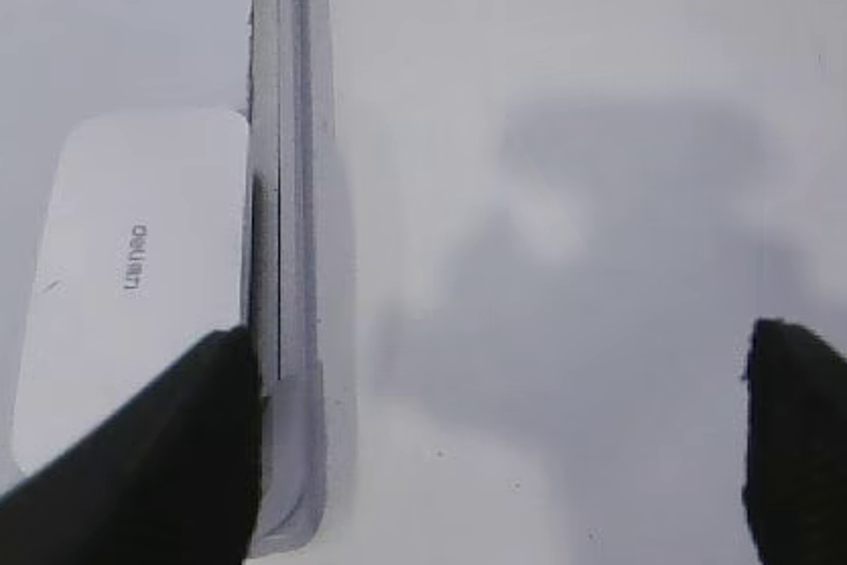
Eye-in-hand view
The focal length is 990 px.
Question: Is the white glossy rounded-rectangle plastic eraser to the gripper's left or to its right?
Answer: I'm going with left.

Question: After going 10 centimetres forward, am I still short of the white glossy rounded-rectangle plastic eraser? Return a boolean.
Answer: true

